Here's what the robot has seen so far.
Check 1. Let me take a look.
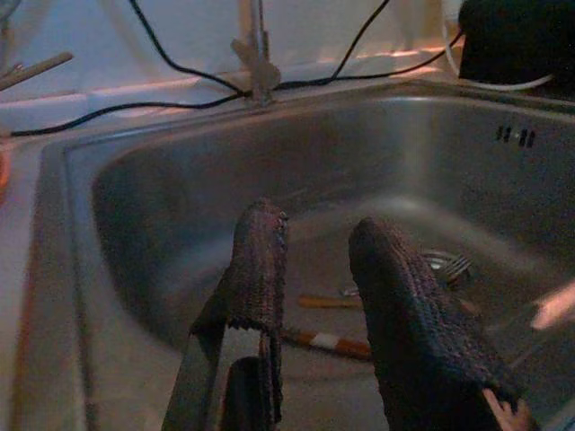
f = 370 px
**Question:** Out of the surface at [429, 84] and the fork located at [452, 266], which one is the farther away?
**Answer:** the surface at [429, 84]

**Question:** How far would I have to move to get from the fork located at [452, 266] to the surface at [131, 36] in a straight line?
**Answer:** 19 in

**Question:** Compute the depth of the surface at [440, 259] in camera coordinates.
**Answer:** 19 in

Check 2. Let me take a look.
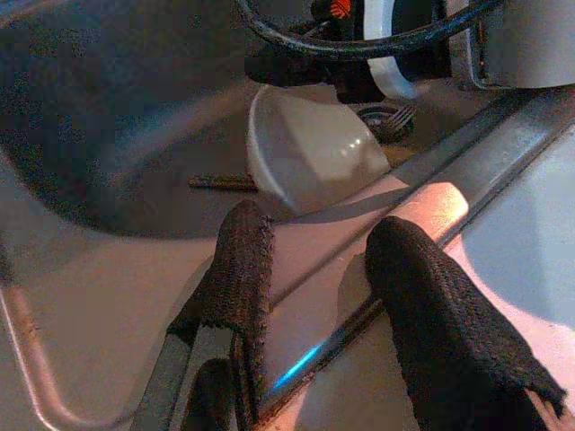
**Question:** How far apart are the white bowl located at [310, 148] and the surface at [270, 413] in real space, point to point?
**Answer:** 8 in

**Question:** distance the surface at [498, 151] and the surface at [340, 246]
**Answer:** 3 in

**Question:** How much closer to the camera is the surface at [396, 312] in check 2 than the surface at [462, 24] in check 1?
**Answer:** 17 in

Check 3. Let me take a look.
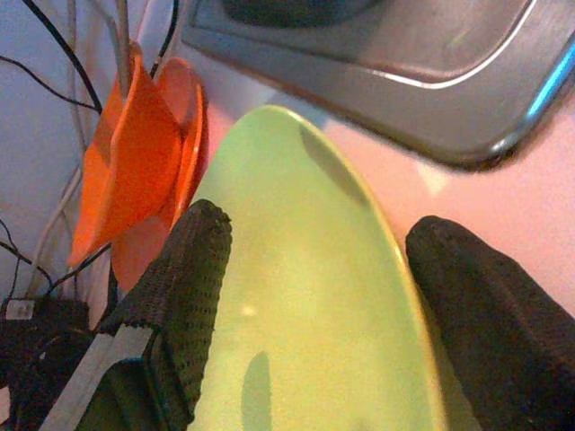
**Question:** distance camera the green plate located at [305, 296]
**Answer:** 6 in

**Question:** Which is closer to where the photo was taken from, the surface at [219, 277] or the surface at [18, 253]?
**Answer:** the surface at [219, 277]

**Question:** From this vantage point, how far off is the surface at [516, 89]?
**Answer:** 4 in

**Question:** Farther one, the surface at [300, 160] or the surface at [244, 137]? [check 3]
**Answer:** the surface at [244, 137]

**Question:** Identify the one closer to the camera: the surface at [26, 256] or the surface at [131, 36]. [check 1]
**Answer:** the surface at [26, 256]

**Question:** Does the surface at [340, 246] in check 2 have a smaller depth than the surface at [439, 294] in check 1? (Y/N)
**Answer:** N

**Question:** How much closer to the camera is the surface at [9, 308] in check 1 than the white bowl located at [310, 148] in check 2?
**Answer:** 4 in

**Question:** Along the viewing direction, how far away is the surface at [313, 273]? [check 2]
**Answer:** 4 in

